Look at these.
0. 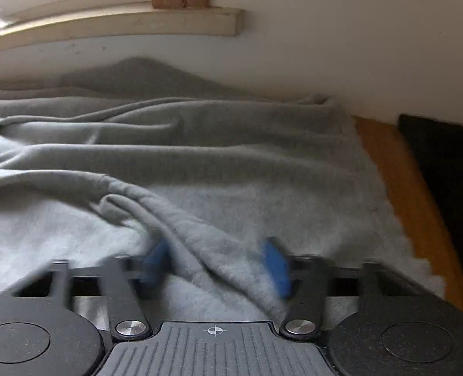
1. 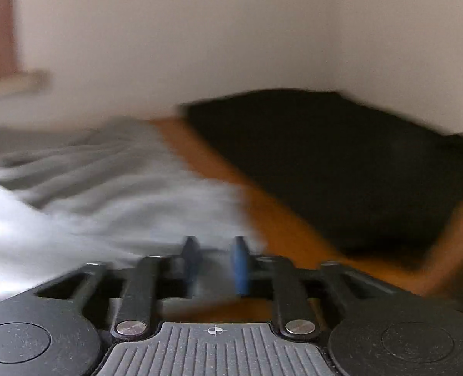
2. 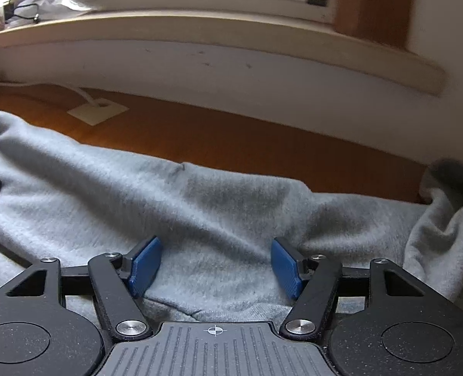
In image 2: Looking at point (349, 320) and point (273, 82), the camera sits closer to point (349, 320).
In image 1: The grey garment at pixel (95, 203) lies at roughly 221mm from the camera.
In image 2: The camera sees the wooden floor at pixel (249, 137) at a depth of 288mm.
